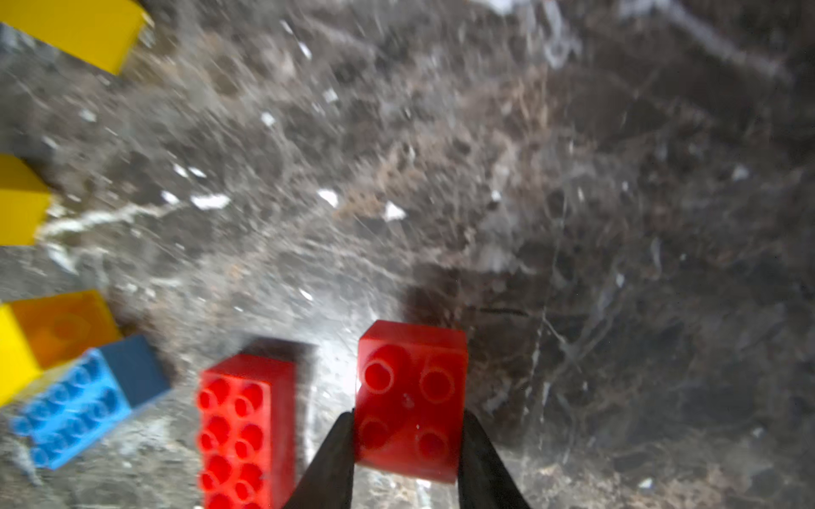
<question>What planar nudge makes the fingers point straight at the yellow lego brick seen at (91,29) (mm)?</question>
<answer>left 130 millimeters; up 115 millimeters</answer>
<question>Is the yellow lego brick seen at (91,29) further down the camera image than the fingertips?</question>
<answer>no</answer>
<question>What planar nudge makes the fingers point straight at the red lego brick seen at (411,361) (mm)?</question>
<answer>right 2 millimeters; up 24 millimeters</answer>
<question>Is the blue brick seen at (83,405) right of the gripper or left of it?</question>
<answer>left</answer>
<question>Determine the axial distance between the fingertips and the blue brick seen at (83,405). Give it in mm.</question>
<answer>~25 millimeters</answer>
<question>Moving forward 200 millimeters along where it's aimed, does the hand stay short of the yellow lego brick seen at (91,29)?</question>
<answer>no</answer>
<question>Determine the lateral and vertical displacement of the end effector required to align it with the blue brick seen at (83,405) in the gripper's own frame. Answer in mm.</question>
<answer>left 147 millimeters; down 25 millimeters</answer>
